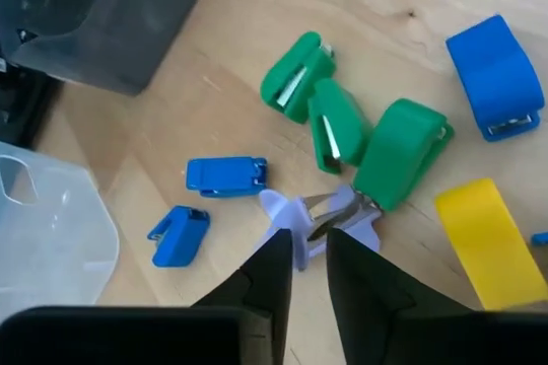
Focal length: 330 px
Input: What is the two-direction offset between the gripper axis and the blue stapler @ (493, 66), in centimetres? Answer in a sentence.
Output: To line the gripper up with the blue stapler @ (493, 66) in its own frame, it should move 5.6 cm right and 5.6 cm up.
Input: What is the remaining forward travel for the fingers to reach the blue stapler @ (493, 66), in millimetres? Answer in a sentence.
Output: To be level with the blue stapler @ (493, 66), the gripper must still advance 9 mm.
